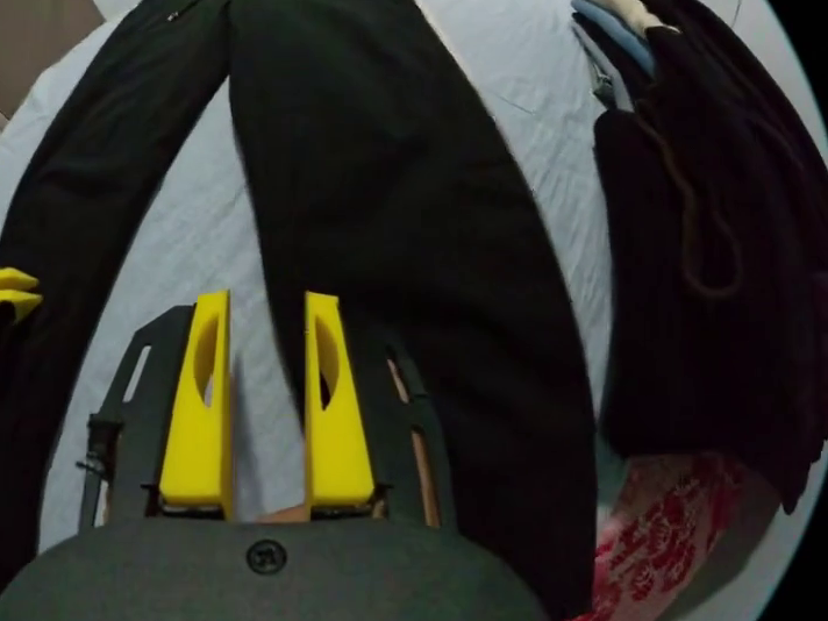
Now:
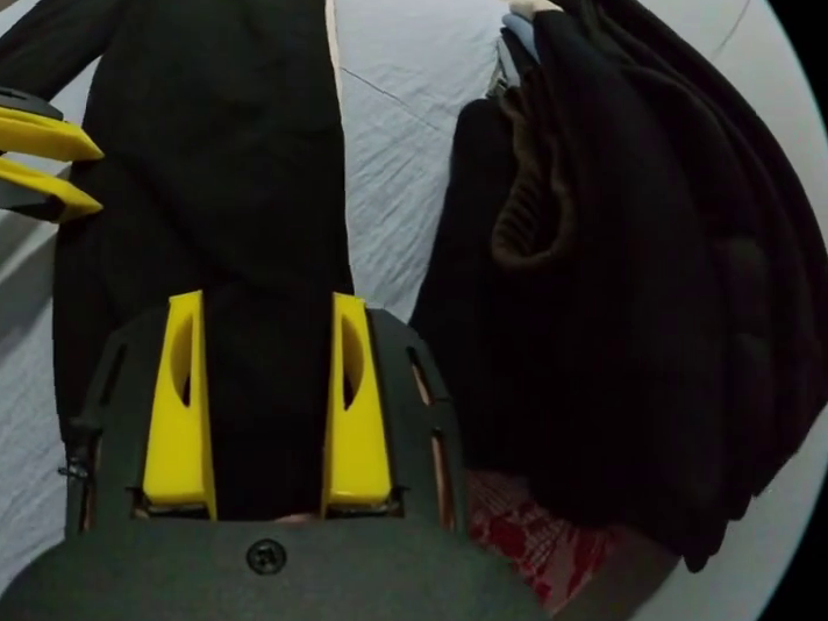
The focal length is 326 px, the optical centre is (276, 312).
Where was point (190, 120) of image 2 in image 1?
[374, 161]
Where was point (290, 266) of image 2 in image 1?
[523, 308]
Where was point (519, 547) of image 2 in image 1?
[680, 515]
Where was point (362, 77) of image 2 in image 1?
[498, 94]
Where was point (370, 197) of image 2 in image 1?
[554, 223]
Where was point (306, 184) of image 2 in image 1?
[510, 221]
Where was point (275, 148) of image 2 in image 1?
[470, 185]
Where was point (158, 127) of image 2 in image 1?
[343, 170]
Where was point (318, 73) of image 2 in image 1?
[467, 97]
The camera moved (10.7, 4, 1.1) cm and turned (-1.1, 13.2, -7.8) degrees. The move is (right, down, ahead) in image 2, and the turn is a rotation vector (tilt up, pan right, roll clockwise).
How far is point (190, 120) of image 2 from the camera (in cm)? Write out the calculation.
Same point in image 1: (374, 161)
Lens distortion: too large to triangulate
Estimated depth ~ 23.2 cm
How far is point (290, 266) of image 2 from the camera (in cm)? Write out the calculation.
Same point in image 1: (523, 308)
Lens distortion: too large to triangulate
Estimated depth ~ 19.7 cm
